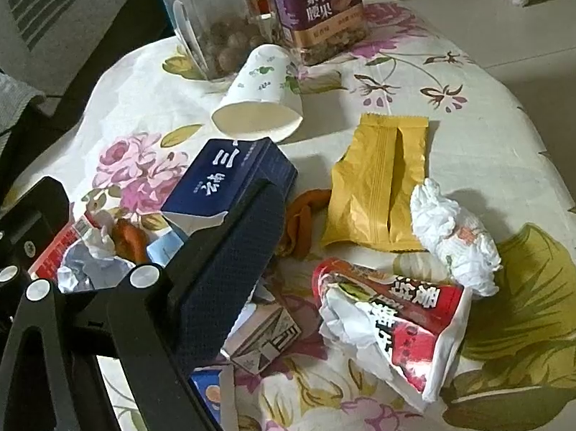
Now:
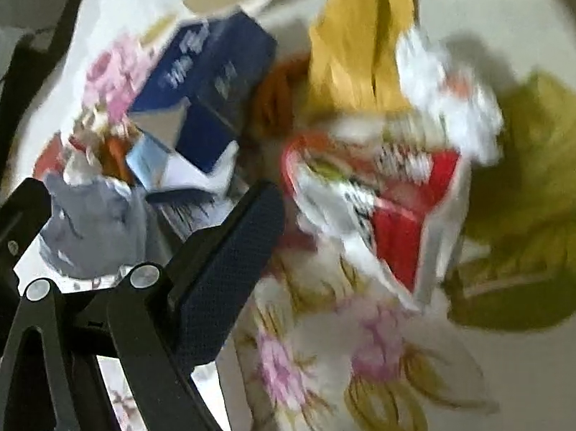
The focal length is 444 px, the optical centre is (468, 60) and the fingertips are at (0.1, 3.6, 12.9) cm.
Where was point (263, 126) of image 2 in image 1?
[285, 247]
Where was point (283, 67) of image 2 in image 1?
[306, 197]
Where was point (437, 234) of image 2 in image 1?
[447, 348]
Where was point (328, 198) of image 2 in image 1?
[352, 312]
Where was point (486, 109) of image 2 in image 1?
[487, 252]
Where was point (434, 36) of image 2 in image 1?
[444, 189]
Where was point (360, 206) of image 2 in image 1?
[381, 320]
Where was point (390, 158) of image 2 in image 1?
[402, 286]
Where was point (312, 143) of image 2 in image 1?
[338, 267]
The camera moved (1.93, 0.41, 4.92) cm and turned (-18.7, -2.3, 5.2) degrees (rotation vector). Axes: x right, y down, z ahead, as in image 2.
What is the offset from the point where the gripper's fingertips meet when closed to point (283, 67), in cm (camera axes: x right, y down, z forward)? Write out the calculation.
Same point in image 1: (306, 197)
Lens distortion: large, but it mostly cancels out here
Without the rotation = (306, 197) rotated by (18.7, 2.3, -5.2) degrees = (339, 60)
Parallax in x = 339 - 283 = 56 px
Pixels from centre = 339 - 468 = -129 px
Depth = (focal length · move right - pixels from centre · move ahead) / parallax = (444 · 1.93 - (-129) · 4.92) / 56 = (856.92 - (-634.68)) / 56 = 1491.6 / 56 = 26.6 cm
Right of the camera ≈ -11.8 cm
Down from the camera ≈ 0.4 cm
From the fingertips = (right, down, depth) - fingertips = (-11.8, 0.4, 26.6) - (0.1, 3.6, 12.9) = (-11.9, -3.2, 13.7) cm
Between the fingers? no
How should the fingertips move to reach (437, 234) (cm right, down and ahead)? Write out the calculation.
Same point in image 1: (447, 348)
Lens distortion: too large to triangulate
Depth by eye ≈ 16.2 cm
Right of the camera ≈ -1.2 cm
Down from the camera ≈ 6.8 cm
From the fingertips = (right, down, depth) - fingertips = (-1.2, 6.8, 16.2) - (0.1, 3.6, 12.9) = (-1.3, 3.2, 3.3) cm
Between the fingers? no
